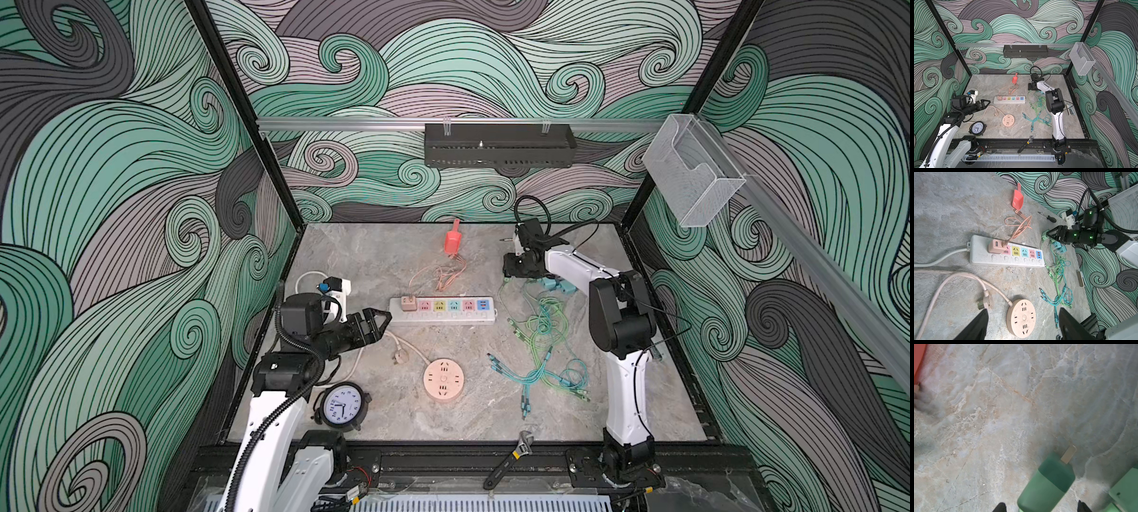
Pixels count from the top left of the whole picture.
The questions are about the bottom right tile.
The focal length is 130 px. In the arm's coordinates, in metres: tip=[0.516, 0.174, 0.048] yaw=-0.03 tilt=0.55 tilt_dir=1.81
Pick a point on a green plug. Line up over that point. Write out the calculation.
Green plug: at (1047, 486)
Where the gripper would land: (1039, 509)
Error right in the image ≈ 0.006 m
Error up in the image ≈ 0.017 m
Image right, in the arm's axes = (cos(yaw), sin(yaw)) = (cos(-0.03), sin(-0.03)) = (1.000, -0.030)
Image up, in the arm's axes = (-sin(yaw), cos(yaw)) = (0.030, 1.000)
Move = error right × image right + error up × image up = 0.006 × (1.000, -0.030) + 0.017 × (0.030, 1.000) = (0.007, 0.017) m
Goal = tip + move = (0.516, 0.174) + (0.007, 0.017) = (0.523, 0.191) m
Length of the move = √(0.007² + 0.017²) = 0.018 m
Lined up to begin with (within 0.02 m)? 0.018 < 0.02, so yes
